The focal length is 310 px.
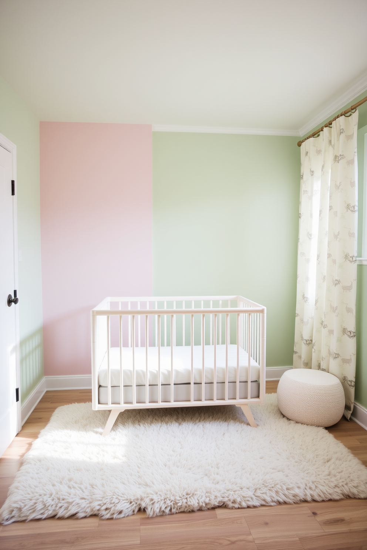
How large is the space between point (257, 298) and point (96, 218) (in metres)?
1.76

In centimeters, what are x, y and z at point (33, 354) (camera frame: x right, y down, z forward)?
(-128, 68, 263)

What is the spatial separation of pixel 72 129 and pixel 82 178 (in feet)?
1.45

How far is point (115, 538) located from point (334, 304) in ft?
6.55

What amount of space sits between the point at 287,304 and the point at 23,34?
2.94 meters

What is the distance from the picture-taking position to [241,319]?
9.02 feet

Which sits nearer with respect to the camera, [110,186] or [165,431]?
[165,431]

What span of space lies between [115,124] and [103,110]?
0.80ft

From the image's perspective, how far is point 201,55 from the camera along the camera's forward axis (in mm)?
1909

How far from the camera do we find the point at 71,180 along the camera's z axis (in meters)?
2.85

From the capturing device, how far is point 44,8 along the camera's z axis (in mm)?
1543

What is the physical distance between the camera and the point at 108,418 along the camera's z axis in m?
2.09

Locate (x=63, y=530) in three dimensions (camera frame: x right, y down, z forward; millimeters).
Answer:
(-539, 1144, 1383)

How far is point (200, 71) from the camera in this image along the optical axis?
2080 millimetres

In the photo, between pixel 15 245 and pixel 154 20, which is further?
pixel 15 245

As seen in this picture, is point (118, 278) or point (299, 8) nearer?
point (299, 8)

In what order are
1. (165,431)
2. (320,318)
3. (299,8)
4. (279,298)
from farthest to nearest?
(279,298) > (320,318) > (165,431) > (299,8)

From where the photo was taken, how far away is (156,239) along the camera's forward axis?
9.80ft

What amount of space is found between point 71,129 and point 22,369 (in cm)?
212

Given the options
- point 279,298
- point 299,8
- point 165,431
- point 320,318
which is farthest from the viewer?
point 279,298

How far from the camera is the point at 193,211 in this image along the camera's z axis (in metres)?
3.02

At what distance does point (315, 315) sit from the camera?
8.68 feet

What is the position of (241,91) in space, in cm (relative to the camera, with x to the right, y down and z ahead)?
(43, -139, 233)
